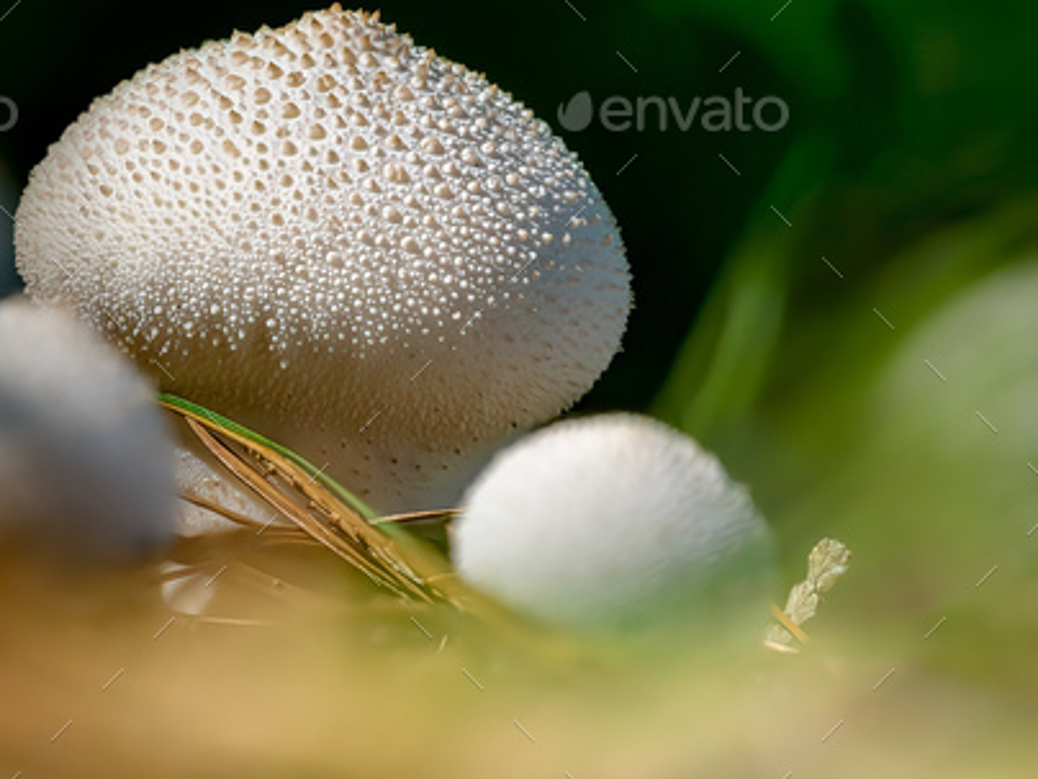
The mushroom cap near (x=335, y=248) appears at a camera distance of 147mm.
The overall length of the mushroom cap near (x=335, y=248) works out to 41mm.
